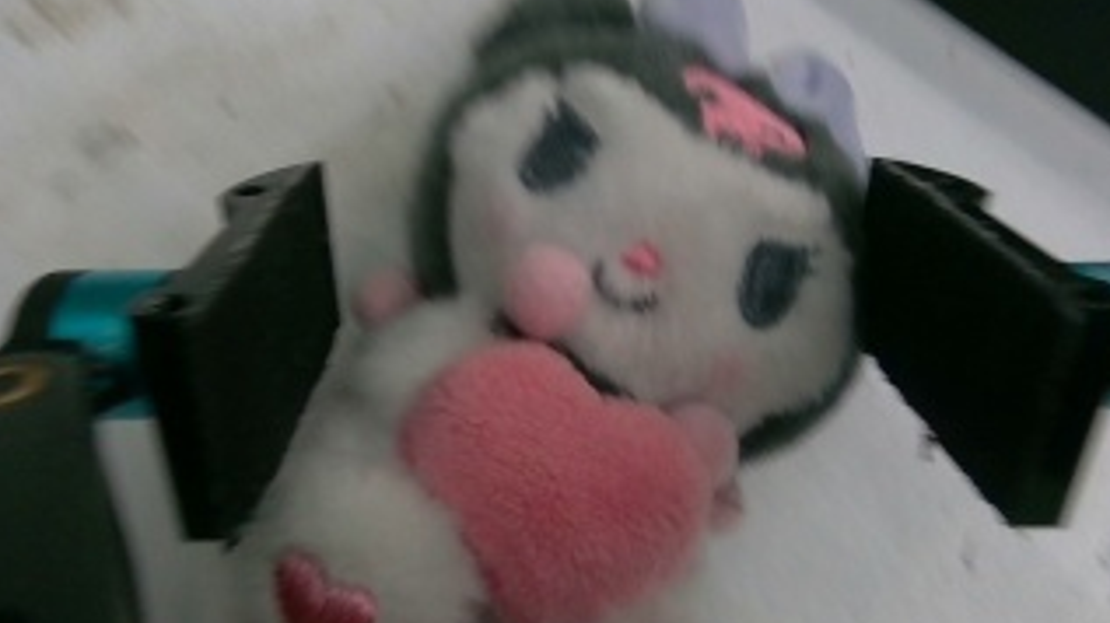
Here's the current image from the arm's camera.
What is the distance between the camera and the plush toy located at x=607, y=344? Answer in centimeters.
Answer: It's roughly 7.7 cm from the lens.
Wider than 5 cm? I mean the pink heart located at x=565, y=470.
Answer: No.
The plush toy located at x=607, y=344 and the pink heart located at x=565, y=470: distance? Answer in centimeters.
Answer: Roughly 1.3 cm in a straight line.
